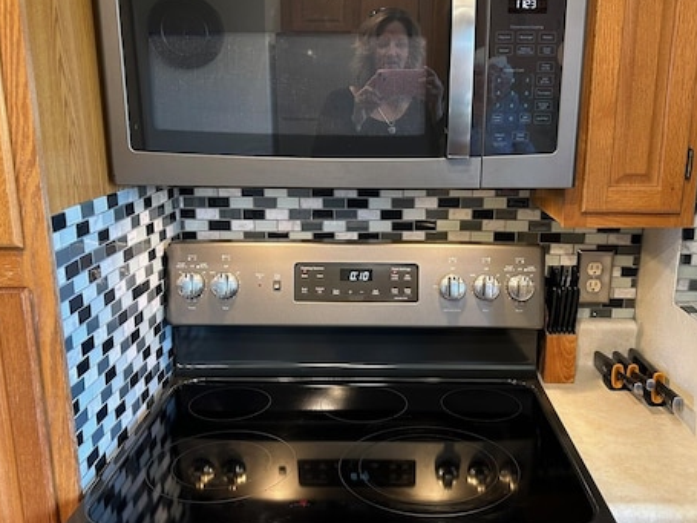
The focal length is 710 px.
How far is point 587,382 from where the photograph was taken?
1.58 m

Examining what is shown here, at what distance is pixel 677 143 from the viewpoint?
48.8 inches

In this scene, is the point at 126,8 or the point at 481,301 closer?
the point at 126,8

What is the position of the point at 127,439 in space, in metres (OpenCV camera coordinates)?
(-0.41, 0.33, 1.34)

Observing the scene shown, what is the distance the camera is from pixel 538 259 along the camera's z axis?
5.05ft

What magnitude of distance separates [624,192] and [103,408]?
3.25ft

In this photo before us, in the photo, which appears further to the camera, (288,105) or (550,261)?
(550,261)

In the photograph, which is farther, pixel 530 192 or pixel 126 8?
pixel 530 192

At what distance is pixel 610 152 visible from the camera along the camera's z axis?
49.3 inches

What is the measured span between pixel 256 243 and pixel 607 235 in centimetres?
79

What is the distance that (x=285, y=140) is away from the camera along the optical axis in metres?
1.25

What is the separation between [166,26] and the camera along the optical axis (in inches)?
47.9

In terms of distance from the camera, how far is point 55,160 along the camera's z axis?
105 centimetres

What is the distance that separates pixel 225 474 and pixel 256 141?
588 millimetres

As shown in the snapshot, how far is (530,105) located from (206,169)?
22.6 inches

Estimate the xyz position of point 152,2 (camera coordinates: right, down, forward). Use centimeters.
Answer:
(-32, -42, 120)

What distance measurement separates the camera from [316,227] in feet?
5.32

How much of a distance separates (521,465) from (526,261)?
18.2 inches

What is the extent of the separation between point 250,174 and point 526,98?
0.49 meters

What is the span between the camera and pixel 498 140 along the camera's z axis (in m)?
1.24

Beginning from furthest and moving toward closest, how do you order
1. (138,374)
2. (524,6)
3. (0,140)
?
(138,374) → (524,6) → (0,140)

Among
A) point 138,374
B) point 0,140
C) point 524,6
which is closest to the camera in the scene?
point 0,140

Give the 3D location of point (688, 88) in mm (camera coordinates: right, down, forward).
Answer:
(590, -300, 1219)
